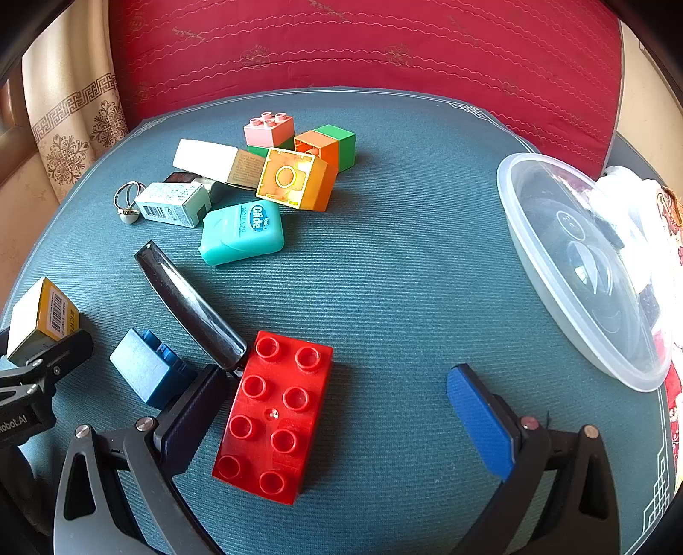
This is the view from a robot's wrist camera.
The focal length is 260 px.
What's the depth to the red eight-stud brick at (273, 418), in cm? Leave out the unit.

8.4

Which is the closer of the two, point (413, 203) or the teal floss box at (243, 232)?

teal floss box at (243, 232)

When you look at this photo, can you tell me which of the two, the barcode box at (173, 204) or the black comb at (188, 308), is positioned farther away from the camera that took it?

barcode box

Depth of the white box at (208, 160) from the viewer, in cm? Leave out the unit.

15.0

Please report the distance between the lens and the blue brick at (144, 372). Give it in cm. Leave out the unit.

7.8

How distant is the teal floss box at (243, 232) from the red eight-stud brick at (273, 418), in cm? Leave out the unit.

10.0

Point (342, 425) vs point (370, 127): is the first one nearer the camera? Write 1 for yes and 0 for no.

1

